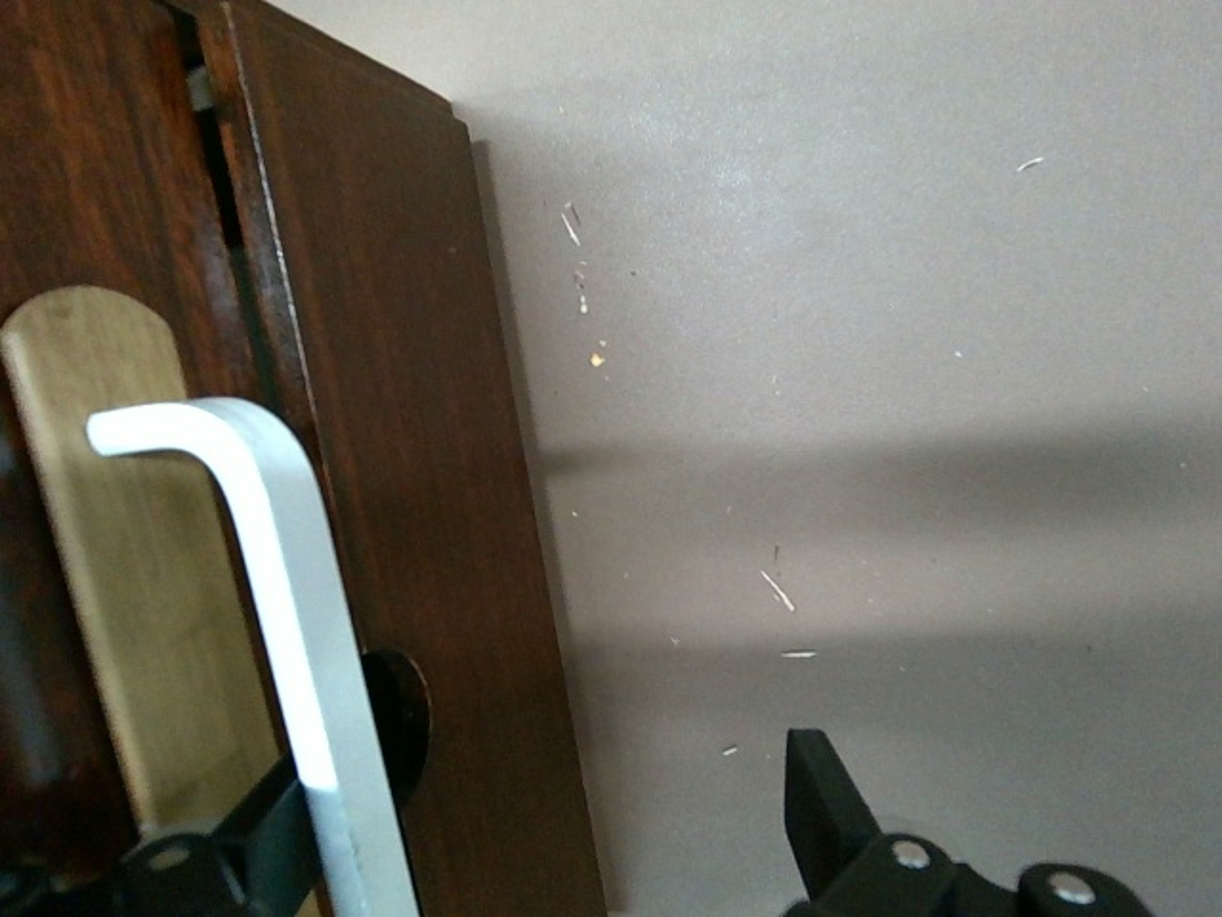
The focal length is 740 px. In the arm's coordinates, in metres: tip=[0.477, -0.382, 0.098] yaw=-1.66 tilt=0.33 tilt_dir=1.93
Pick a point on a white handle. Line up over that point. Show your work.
White handle: at (252, 453)
Spot straight below the gripper: (677, 574)
Error right in the picture ≈ -0.033 m
Error up in the picture ≈ 0.075 m
Picture right, in the arm's axes = (cos(yaw), sin(yaw)) = (cos(-1.66), sin(-1.66)) = (-0.089, -0.996)
Picture up, in the arm's axes = (-sin(yaw), cos(yaw)) = (0.996, -0.089)
Move = error right × picture right + error up × picture up = -0.033 × (-0.089, -0.996) + 0.075 × (0.996, -0.089) = (0.078, 0.026) m
Goal = tip + move = (0.477, -0.382) + (0.078, 0.026) = (0.555, -0.356) m
Length of the move = √(0.078² + 0.026²) = 0.082 m
Already lined up (within 0.02 m)? 0.082 ≥ 0.02, so no
